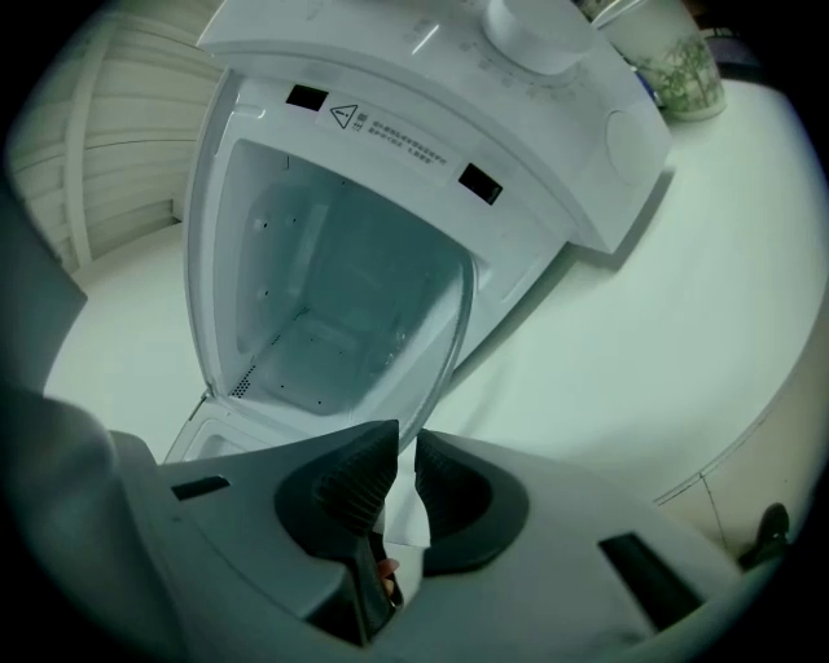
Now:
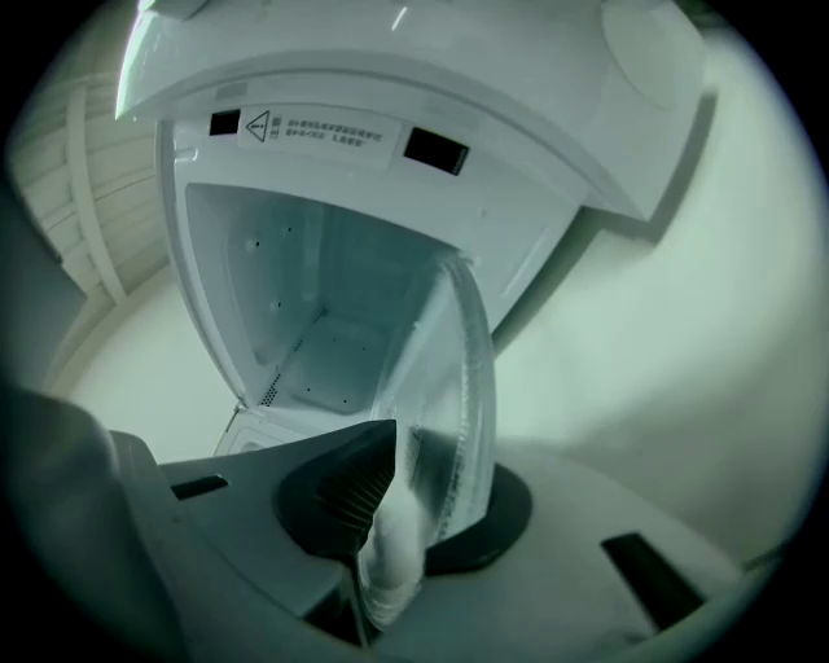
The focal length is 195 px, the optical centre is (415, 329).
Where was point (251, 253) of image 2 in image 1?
[258, 232]
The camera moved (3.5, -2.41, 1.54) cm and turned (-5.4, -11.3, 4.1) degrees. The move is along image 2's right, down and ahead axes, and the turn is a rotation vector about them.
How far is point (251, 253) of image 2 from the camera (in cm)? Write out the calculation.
Same point in image 1: (258, 232)
Lens distortion: too large to triangulate
Depth by eye: about 15.8 cm
